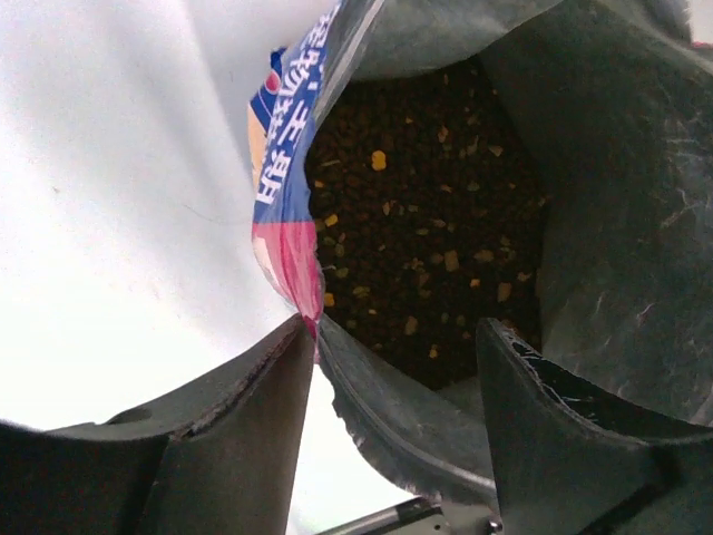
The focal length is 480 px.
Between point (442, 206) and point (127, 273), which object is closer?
point (442, 206)

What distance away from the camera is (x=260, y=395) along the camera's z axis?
9.5cm

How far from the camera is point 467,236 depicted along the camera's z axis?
33.9 cm

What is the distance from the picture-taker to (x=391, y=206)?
318mm

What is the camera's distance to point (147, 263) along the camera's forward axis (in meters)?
0.406

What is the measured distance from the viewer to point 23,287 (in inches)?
15.77

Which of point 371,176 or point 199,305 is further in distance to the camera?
point 199,305

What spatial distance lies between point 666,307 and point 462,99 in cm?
18.4

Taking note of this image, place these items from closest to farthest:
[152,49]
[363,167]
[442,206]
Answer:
[363,167] < [442,206] < [152,49]

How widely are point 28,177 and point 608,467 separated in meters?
0.446

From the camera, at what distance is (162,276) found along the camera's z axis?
40.9 cm

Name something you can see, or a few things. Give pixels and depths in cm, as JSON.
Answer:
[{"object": "pet food", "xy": [425, 213], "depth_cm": 32.9}]

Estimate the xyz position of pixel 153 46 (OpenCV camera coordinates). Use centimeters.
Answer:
(-15.5, -17.0, 38.1)

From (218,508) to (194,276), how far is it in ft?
1.167

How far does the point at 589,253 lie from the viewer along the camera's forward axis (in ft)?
0.929

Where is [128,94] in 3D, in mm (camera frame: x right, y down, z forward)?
(-175, -134, 385)

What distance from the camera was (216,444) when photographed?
0.241 feet

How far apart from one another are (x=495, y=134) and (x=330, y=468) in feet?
1.082
